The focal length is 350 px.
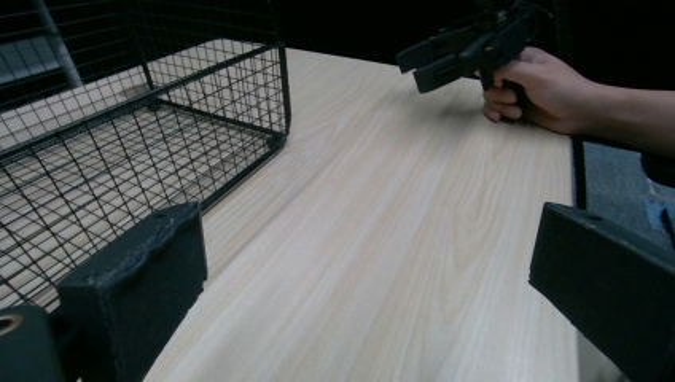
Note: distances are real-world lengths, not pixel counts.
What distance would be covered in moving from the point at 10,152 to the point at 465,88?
0.462 m

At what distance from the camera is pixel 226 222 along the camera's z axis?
0.879 feet

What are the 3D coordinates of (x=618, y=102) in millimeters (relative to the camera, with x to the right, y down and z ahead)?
(271, -85, 330)

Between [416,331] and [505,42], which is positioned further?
[505,42]

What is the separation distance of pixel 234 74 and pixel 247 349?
0.431m

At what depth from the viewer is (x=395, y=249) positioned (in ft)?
0.802

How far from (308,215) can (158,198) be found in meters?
0.128

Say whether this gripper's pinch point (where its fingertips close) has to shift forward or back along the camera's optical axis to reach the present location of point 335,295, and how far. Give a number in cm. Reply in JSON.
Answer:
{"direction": "forward", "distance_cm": 10.2}

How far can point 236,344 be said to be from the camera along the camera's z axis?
7.52 inches

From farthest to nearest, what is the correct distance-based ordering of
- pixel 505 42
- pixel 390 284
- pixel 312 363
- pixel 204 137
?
pixel 204 137 > pixel 505 42 > pixel 390 284 > pixel 312 363

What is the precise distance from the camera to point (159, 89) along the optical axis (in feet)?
0.683

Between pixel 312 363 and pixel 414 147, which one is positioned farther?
pixel 414 147

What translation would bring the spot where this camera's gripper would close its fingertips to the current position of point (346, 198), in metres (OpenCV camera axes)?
(-0.002, -0.002, 0.176)

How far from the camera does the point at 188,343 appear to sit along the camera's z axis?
0.192 m

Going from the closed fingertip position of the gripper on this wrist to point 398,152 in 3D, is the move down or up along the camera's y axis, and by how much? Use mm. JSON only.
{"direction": "up", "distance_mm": 46}

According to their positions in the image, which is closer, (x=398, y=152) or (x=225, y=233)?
(x=225, y=233)

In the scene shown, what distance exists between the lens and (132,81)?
47.9 cm

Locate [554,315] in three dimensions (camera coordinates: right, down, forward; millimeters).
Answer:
(128, 73, 202)

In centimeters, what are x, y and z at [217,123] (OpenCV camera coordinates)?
(-13.6, -7.6, 38.8)

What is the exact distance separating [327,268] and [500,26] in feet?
0.896

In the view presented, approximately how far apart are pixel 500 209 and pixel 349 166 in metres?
0.135

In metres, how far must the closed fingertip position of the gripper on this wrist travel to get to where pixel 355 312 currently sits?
0.113

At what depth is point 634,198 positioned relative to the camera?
54.49 inches

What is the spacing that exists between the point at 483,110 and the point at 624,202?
137.0 centimetres

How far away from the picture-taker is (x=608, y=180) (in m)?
1.468

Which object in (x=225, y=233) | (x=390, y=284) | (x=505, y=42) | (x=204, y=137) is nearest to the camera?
(x=390, y=284)

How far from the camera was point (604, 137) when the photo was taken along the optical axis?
362 mm
